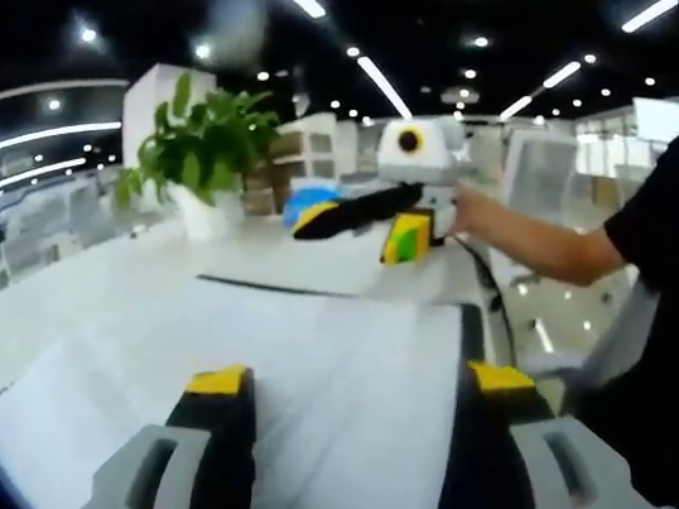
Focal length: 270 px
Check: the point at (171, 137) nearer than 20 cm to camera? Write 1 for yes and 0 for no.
0

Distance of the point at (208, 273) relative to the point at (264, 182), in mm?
That's roughly 390 mm.

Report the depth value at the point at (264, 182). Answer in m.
Its depth is about 0.654 m.

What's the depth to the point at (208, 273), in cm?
Around 32.5 cm.

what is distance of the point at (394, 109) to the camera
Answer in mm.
I'd say 4601 mm.

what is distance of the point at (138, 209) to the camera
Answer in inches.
I'd estimate 75.6 in.

